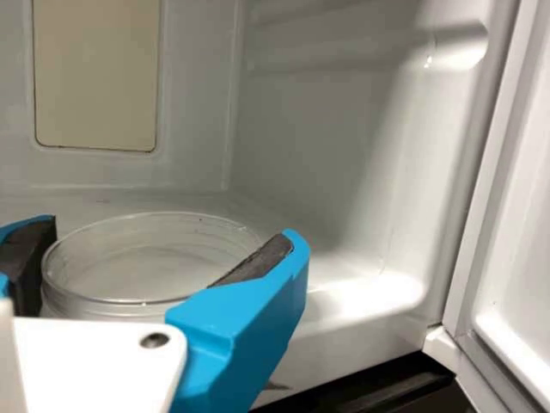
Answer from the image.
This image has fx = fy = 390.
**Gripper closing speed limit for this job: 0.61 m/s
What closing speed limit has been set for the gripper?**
0.61 m/s

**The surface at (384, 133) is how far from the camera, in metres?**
0.236 metres or so.

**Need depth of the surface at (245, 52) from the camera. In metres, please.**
Somewhere near 0.365 metres.

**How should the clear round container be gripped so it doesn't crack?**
Gently, by its opposite sides

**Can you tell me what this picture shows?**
A blue gripper with dark pads is around a clear round dish inside a white, open-doored compartment that looks like a microwave.

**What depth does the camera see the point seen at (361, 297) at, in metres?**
It's roughly 0.207 metres from the lens.

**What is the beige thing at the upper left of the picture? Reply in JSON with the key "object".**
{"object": "beige rectangular panel on the wall"}

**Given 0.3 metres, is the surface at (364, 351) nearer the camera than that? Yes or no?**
yes

